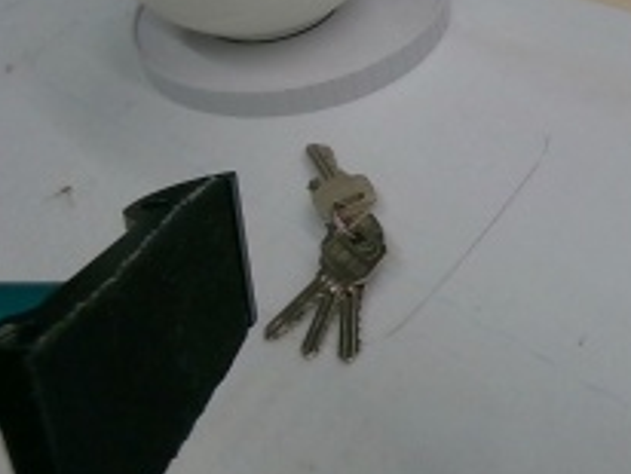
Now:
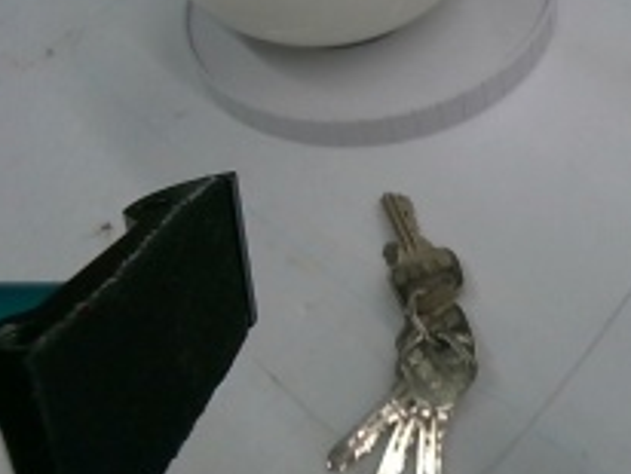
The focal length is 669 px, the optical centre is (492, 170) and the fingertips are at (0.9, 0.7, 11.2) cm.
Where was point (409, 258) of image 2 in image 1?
[330, 186]
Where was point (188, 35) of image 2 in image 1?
[135, 39]
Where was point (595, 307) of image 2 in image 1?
[484, 207]
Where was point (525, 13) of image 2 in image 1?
[422, 7]
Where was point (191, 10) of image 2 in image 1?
[139, 17]
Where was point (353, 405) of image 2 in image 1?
[285, 291]
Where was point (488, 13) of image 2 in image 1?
[390, 9]
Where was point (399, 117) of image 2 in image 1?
[319, 85]
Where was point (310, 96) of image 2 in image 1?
[241, 76]
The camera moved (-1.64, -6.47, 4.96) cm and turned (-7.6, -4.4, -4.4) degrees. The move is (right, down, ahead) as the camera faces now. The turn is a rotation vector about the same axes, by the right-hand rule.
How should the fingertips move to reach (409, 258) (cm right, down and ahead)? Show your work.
Same point in image 1: (330, 186)
Lens distortion: small
Without the rotation = (330, 186) rotated by (7.6, 4.4, 4.4) degrees = (385, 87)
Parallax in y = 87 − 258 = -171 px
Pixels from centre = 87 − 170 = -83 px
Depth = (focal length × move down − pixels from centre × move ahead) ÷ parallax = (669 × (-6.47) − (-83) × 4.96) ÷ (-171) = (-4328.43 − (-411.68)) ÷ (-171) = -3916.75 ÷ (-171) = 22.9 cm
Right of the camera = (x − centre x) × depth ÷ focal length = (409 − 492) × 22.9 ÷ 669 = -2.8 cm
Down from the camera = (y − centre y) × depth ÷ focal length = (258 − 170) × 22.9 ÷ 669 = 3.0 cm
From the fingertips = (right, down, depth) − fingertips = (-2.8, 3.0, 22.9) − (0.9, 0.7, 11.2) = (-3.7, 2.3, 11.7) cm
Would the fingertips close on that exact spot? no
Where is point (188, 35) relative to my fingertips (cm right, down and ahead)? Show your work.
Same point in image 1: (135, 39)
Lens distortion: small
Without the rotation = (135, 39) rotated by (7.6, 4.4, 4.4) degrees = (201, -75)
Parallax in y = -75 − 35 = -110 px
Pixels from centre = -75 − 170 = -245 px
Depth = (focal length × move down − pixels from centre × move ahead) ÷ parallax = (669 × (-6.47) − (-245) × 4.96) ÷ (-110) = (-4328.43 − (-1215.2)) ÷ (-110) = -3113.23 ÷ (-110) = 28.3 cm
Right of the camera ≈ -13.0 cm
Down from the camera ≈ -5.8 cm
From the fingertips = (right, down, depth) − fingertips = (-13.0, -5.8, 28.3) − (0.9, 0.7, 11.2) = (-13.9, -6.5, 17.1) cm
Would the fingertips close on that exact spot? no
